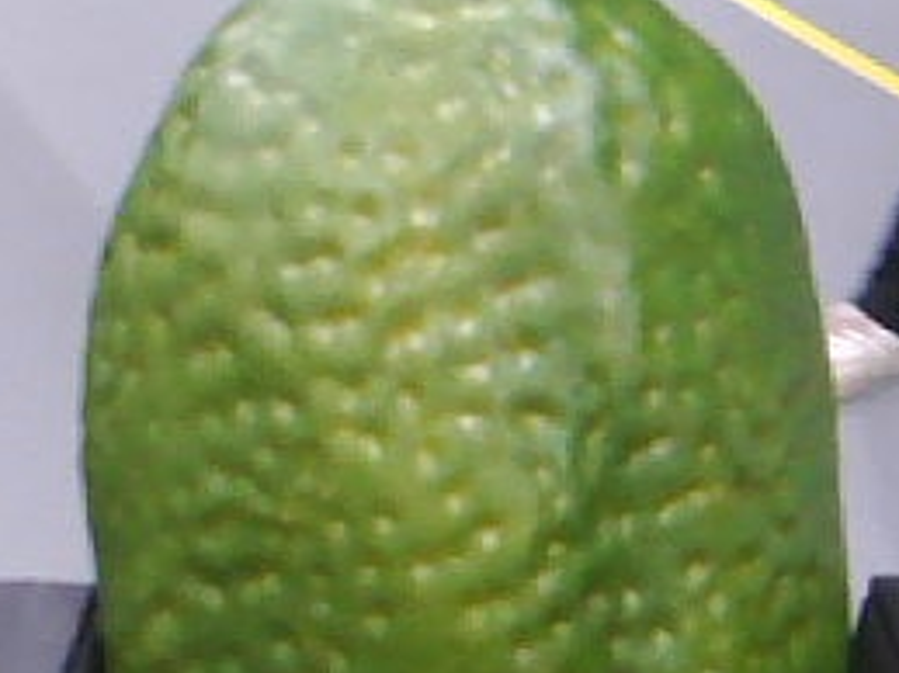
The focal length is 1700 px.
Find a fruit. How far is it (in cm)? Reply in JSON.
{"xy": [463, 421], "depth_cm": 10.7}
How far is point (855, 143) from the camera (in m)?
2.694
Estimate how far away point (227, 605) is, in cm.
10.9
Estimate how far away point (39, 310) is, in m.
2.152
